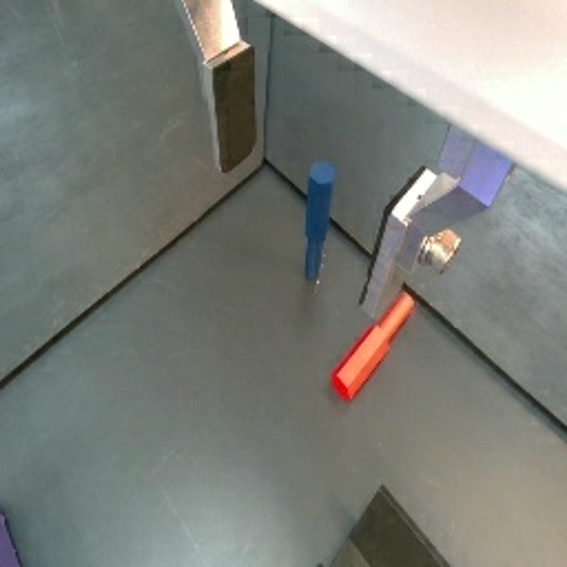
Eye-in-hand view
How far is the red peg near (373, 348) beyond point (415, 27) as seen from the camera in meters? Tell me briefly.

Something like 0.233 meters.

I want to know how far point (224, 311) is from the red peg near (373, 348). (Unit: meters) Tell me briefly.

About 0.144 meters, straight-line.

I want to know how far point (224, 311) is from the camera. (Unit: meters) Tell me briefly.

Estimated at 0.345 meters.

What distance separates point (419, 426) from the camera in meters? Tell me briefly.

Approximately 0.292 meters.

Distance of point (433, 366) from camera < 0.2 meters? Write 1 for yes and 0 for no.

0

